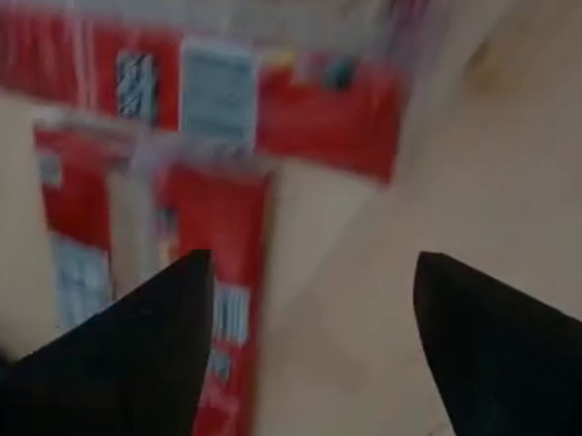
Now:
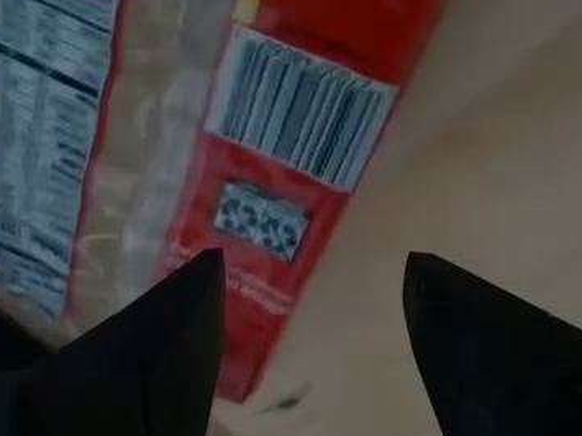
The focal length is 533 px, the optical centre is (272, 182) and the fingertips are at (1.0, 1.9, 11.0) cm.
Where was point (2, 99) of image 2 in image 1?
[69, 303]
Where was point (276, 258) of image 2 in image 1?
[220, 378]
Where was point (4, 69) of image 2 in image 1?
[66, 285]
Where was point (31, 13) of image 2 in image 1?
[72, 265]
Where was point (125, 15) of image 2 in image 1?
[111, 261]
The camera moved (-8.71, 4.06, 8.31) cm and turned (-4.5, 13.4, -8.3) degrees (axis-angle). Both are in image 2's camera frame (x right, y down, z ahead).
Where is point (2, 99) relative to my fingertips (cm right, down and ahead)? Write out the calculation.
In image 1: (69, 303)
Lens distortion: small
With the camera's turn undone = (69, 303) rotated by (4.5, -13.4, 8.3) degrees = (-101, 229)
Parallax in y = 229 - 99 = 130 px
Pixels from centre = 229 - 182 = 47 px
Depth = (focal length * move down - pixels from centre * move ahead) / parallax = (533 * 4.06 - 47 * 8.31) / 130 = (2163.98 - 390.57) / 130 = 1773.41 / 130 = 13.6 cm
Right of the camera = (x - centre x) * depth / focal length = (2 - 272) * 13.6 / 533 = -6.9 cm
Down from the camera = (y - centre y) * depth / focal length = (99 - 182) * 13.6 / 533 = -2.1 cm
From the fingertips = (right, down, depth) - fingertips = (-6.9, -2.1, 13.6) - (1.0, 1.9, 11.0) = (-7.9, -4.0, 2.6) cm
Between the fingers? no
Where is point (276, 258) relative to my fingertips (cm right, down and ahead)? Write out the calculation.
In image 1: (220, 378)
Lens distortion: small
With the camera's turn undone = (220, 378) rotated by (4.5, -13.4, 8.3) degrees = (66, 322)
Parallax in x = 66 - 276 = -210 px
Pixels from centre = 66 - 272 = -206 px
Depth = (focal length * move right - pixels from centre * move ahead) / parallax = (533 * (-8.71) - (-206) * 8.31) / (-210) = (-4642.43 - (-1711.86)) / (-210) = -2930.57 / (-210) = 14.0 cm
Right of the camera = (x - centre x) * depth / focal length = (276 - 272) * 14.0 / 533 = 0.1 cm
Down from the camera = (y - centre y) * depth / focal length = (258 - 182) * 14.0 / 533 = 2.0 cm
From the fingertips = (right, down, depth) - fingertips = (0.1, 2.0, 14.0) - (1.0, 1.9, 11.0) = (-0.9, 0.1, 3.0) cm
Between the fingers? no
